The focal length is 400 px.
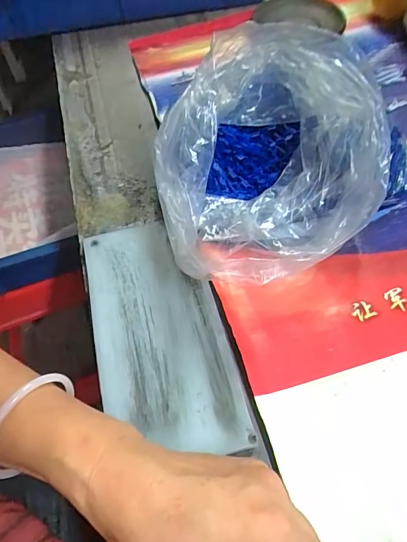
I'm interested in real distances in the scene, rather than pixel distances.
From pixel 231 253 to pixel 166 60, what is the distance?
347 millimetres

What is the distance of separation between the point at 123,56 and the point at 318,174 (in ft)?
1.14

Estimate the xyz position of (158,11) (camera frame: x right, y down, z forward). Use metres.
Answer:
(-0.064, -0.368, 0.566)

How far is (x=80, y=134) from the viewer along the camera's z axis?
43.9 cm

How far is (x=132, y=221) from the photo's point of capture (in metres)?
0.36

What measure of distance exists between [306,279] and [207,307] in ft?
0.28

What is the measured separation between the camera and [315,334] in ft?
0.95

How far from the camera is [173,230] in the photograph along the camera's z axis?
284 mm

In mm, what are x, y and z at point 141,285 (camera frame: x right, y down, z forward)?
(-49, 12, 314)

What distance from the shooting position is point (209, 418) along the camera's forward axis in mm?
255

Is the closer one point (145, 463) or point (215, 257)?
point (145, 463)

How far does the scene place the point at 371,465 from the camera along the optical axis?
24.4cm

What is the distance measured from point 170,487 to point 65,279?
0.43m

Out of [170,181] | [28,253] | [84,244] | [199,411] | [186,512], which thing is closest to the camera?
[186,512]

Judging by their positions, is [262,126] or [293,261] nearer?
[293,261]

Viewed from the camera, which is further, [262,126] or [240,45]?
[262,126]

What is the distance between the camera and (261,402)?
0.26 meters

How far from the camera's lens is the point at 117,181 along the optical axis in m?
0.39

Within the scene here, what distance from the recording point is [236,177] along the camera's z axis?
35.9 cm

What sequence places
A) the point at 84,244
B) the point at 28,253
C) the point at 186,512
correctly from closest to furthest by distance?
the point at 186,512
the point at 84,244
the point at 28,253

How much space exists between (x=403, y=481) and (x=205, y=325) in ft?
0.50

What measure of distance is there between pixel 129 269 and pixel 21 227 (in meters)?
0.36

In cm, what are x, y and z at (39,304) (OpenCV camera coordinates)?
(-23.9, 4.9, 58.3)
